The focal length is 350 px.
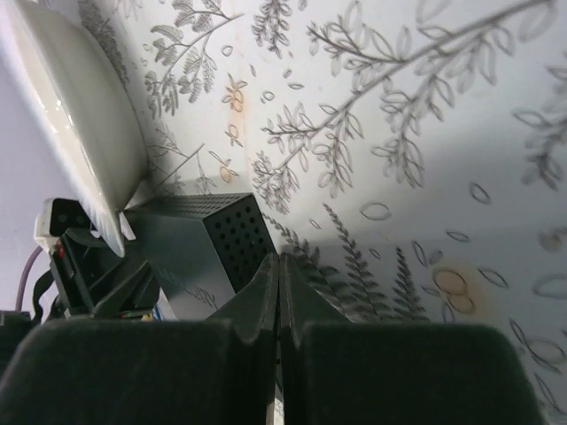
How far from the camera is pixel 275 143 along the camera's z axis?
121 mm

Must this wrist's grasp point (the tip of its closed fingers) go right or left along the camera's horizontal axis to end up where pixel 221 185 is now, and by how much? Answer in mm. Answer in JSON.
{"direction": "left", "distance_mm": 29}

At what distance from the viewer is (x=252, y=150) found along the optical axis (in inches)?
5.27

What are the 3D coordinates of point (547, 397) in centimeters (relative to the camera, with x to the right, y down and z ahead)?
(6.4, 4.4, 8.3)

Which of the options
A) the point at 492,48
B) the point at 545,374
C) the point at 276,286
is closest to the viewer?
the point at 492,48

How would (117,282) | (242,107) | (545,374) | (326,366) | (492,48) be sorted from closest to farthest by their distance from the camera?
1. (326,366)
2. (492,48)
3. (545,374)
4. (242,107)
5. (117,282)

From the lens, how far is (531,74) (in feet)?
0.190

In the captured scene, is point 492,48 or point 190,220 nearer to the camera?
point 492,48

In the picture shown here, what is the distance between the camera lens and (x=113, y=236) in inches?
8.32

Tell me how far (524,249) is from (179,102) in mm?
149

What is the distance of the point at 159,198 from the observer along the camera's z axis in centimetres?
24.0

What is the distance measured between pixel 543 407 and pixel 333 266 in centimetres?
6.9

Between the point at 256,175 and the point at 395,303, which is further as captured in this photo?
the point at 256,175

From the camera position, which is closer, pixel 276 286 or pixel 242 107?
pixel 276 286

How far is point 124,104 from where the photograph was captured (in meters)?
0.211

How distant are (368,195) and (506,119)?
0.134ft

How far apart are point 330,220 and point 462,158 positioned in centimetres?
5.0

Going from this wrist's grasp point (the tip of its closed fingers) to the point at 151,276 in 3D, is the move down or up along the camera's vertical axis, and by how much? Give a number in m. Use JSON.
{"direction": "down", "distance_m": 0.033}

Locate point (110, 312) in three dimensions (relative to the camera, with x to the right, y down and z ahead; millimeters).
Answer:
(-147, 81, 293)

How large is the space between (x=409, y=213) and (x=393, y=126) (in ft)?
0.076

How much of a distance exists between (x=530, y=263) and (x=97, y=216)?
0.212 m

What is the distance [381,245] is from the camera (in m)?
0.103

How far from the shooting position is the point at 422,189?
0.275 ft

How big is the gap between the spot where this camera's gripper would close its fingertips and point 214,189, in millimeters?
55

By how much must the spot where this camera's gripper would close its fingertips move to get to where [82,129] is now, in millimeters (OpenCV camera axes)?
(-101, -63, 26)

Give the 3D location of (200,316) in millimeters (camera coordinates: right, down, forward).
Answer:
(-50, 60, 209)

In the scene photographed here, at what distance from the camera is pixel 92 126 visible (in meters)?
0.183
